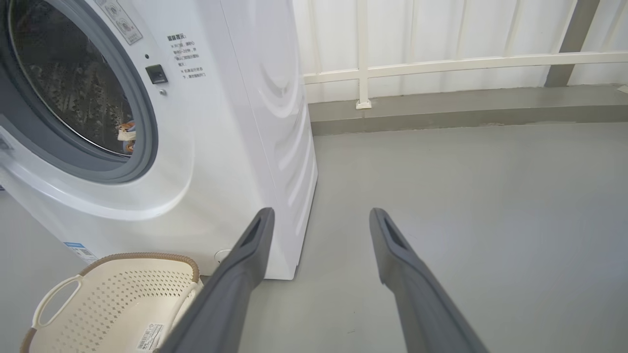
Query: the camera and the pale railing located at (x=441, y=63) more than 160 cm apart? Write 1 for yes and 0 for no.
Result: 0
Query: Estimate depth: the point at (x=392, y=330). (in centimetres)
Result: Roughly 41.0 cm.
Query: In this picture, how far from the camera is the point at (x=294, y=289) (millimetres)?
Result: I'd estimate 504 mm.
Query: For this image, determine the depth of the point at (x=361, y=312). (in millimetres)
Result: 444 mm, roughly.
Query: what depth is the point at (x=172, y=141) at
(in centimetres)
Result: 34.7 cm, roughly.
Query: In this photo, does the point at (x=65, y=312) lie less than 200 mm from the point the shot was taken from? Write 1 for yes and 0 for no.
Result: 0
